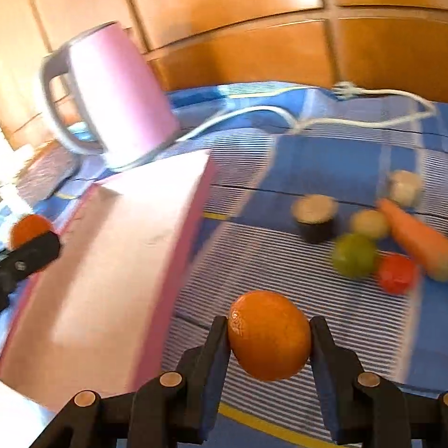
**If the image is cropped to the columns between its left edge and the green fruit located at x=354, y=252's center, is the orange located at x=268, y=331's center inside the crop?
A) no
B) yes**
B) yes

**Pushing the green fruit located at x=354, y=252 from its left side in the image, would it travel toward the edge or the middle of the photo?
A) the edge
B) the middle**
A) the edge

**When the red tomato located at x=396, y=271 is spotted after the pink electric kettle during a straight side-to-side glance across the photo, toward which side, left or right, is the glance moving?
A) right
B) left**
A) right

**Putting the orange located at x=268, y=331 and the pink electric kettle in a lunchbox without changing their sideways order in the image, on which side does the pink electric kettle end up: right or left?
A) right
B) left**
B) left

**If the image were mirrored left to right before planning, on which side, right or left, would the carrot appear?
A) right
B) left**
B) left

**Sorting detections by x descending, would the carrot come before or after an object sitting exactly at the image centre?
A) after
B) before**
B) before

